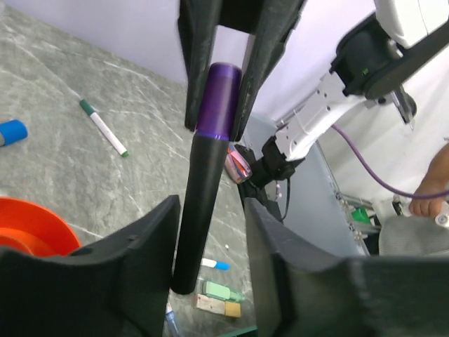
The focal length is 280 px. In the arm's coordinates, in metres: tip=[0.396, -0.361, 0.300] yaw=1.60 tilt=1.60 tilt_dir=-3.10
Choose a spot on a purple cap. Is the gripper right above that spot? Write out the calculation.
Purple cap: pixel (220, 97)
Spot straight below the gripper: (77, 310)
Gap right in the image ≈ -0.030 m, after correcting for the viewing angle (in raw pixels, the point is right of the landing spot)
Gap up in the image ≈ 0.015 m
Image right, in the arm's axes = (cos(yaw), sin(yaw)) = (cos(1.60), sin(1.60)) = (-0.029, 1.000)
Image up, in the arm's axes = (-sin(yaw), cos(yaw)) = (-1.000, -0.029)
Move = gap right × image right + gap up × image up = -0.030 × (-0.029, 1.000) + 0.015 × (-1.000, -0.029) = (-0.014, -0.030) m
New position = tip + move = (0.396, -0.361) + (-0.014, -0.030) = (0.382, -0.391) m
Length of the move = √((-0.014)² + (-0.030)²) = 0.033 m
Lined up (within 0.02 m)? 0.033 ≥ 0.02, so no
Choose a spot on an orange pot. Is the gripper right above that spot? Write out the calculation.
Orange pot: pixel (31, 229)
Spot straight below the gripper: (77, 310)
Gap right in the image ≈ -0.079 m
Gap up in the image ≈ 0.058 m
Image right, in the arm's axes = (cos(yaw), sin(yaw)) = (cos(1.60), sin(1.60)) = (-0.029, 1.000)
Image up, in the arm's axes = (-sin(yaw), cos(yaw)) = (-1.000, -0.029)
Move = gap right × image right + gap up × image up = -0.079 × (-0.029, 1.000) + 0.058 × (-1.000, -0.029) = (-0.056, -0.081) m
New position = tip + move = (0.396, -0.361) + (-0.056, -0.081) = (0.340, -0.442) m
Length of the move = √((-0.056)² + (-0.081)²) = 0.098 m
Lined up (within 0.02 m)? 0.098 ≥ 0.02, so no
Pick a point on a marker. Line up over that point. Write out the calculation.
Marker: pixel (86, 107)
Spot straight below the gripper: (77, 310)
Gap right in the image ≈ -0.094 m, after correcting for the viewing angle (in raw pixels, the point is right of the landing spot)
Gap up in the image ≈ 0.305 m
Image right, in the arm's axes = (cos(yaw), sin(yaw)) = (cos(1.60), sin(1.60)) = (-0.029, 1.000)
Image up, in the arm's axes = (-sin(yaw), cos(yaw)) = (-1.000, -0.029)
Move = gap right × image right + gap up × image up = -0.094 × (-0.029, 1.000) + 0.305 × (-1.000, -0.029) = (-0.302, -0.103) m
New position = tip + move = (0.396, -0.361) + (-0.302, -0.103) = (0.094, -0.464) m
Length of the move = √((-0.302)² + (-0.103)²) = 0.319 m
Lined up to begin with (within 0.02 m)? 0.319 ≥ 0.02, so no
